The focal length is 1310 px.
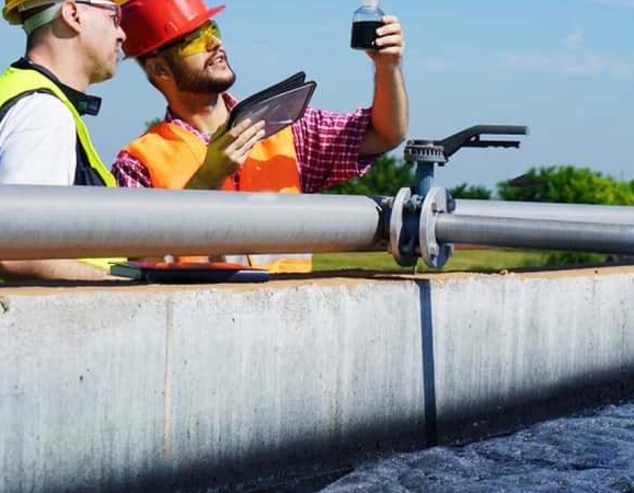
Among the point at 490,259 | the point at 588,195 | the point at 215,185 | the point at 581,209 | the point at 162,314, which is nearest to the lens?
the point at 162,314

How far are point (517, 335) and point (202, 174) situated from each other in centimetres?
152

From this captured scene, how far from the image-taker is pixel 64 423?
338 centimetres

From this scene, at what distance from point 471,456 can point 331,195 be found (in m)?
1.06

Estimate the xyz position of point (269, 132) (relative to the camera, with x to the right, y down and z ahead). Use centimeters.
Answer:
(-16, -38, 443)

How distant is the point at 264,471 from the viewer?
4039mm

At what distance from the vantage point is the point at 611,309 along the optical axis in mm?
5936

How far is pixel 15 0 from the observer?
4225 millimetres

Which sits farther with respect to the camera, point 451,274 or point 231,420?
point 451,274

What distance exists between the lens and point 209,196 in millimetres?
4033

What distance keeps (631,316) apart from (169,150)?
96.7 inches

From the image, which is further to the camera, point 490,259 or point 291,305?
point 490,259

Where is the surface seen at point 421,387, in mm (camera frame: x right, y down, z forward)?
(370, 500, 4652)

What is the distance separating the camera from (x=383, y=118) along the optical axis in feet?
17.3

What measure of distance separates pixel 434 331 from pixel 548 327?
2.89ft

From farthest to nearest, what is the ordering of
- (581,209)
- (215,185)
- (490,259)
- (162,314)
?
(490,259)
(581,209)
(215,185)
(162,314)

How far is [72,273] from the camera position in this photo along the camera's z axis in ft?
12.7

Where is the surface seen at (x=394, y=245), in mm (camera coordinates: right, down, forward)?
(281, -2, 4740)

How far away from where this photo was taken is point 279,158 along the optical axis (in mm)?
5156

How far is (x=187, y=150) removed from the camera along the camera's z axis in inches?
192

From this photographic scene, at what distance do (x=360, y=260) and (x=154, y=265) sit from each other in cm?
648

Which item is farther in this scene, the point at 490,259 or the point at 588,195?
the point at 588,195

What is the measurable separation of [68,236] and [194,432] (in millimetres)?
680
